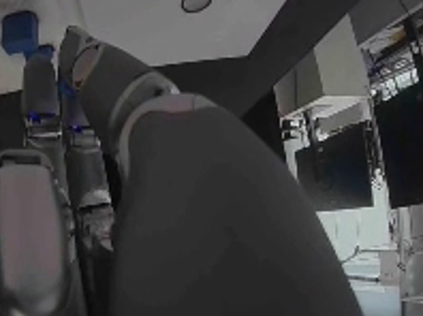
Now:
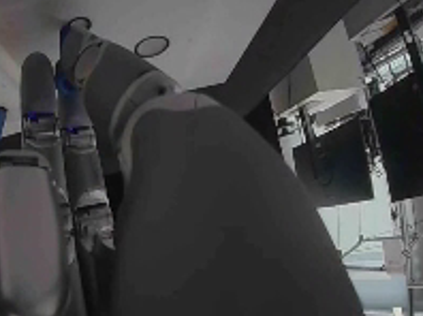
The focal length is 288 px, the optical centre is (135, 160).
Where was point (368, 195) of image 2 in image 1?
[368, 202]
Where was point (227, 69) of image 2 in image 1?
[252, 41]
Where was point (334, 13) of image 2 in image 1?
[344, 5]
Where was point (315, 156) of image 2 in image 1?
[317, 161]
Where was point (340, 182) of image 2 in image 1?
[341, 188]
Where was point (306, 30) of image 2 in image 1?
[324, 13]
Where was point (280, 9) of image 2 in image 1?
out of view
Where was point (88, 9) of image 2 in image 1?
out of view
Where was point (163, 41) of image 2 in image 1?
out of view
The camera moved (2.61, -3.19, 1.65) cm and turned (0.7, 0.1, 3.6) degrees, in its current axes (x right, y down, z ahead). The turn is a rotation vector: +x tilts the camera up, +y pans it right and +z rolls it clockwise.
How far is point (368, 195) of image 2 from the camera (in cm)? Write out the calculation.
In image 1: (368, 202)
Lens distortion: too large to triangulate
Depth ~ 123.6 cm
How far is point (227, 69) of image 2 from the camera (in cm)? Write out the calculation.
In image 1: (252, 41)
Lens distortion: too large to triangulate
Depth ~ 24.4 cm
